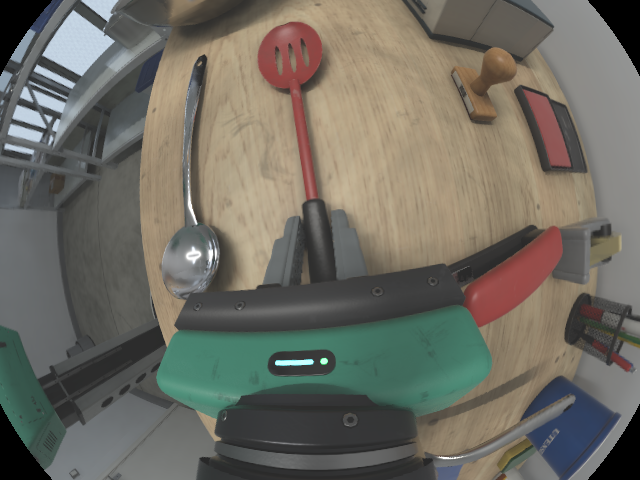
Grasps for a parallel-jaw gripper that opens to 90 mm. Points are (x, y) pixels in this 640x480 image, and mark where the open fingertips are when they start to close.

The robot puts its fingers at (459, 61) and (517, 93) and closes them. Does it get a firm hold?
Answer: Yes

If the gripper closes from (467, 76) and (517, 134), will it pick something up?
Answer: No

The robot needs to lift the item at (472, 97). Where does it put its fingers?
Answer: [[463, 55], [515, 91]]

